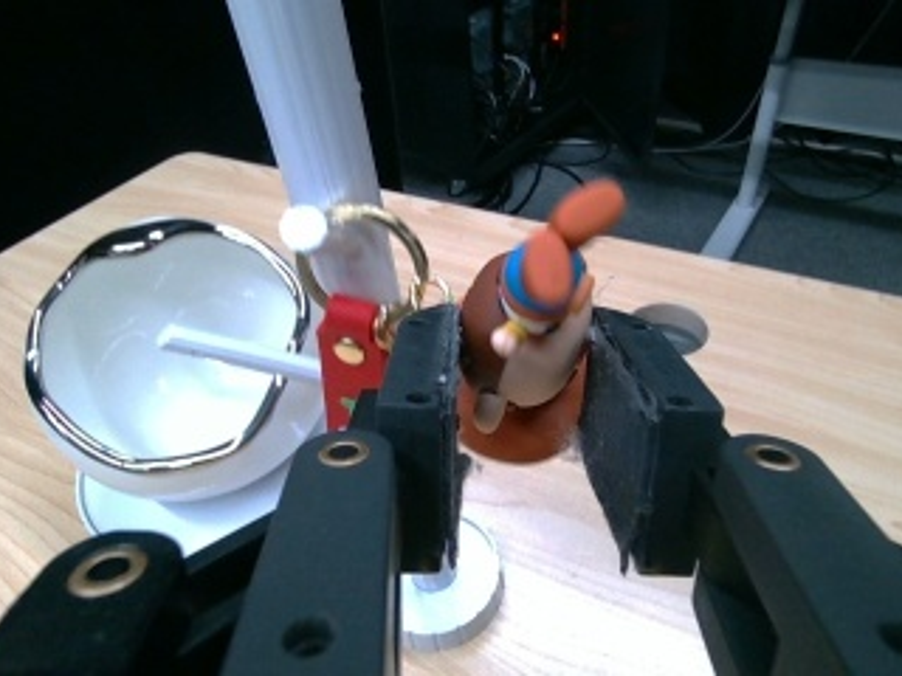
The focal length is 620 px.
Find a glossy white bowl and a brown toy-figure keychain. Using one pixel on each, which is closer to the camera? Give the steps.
Glossy white bowl: pixel (176, 426), depth ≈ 32.3 cm
Brown toy-figure keychain: pixel (525, 302), depth ≈ 8.8 cm
Compare the depths: 8.8 < 32.3
Closer to the camera: brown toy-figure keychain
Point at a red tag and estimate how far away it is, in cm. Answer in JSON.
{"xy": [356, 359], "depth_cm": 13.3}
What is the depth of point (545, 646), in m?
0.25
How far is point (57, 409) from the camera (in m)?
0.26
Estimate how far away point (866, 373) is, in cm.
34.1
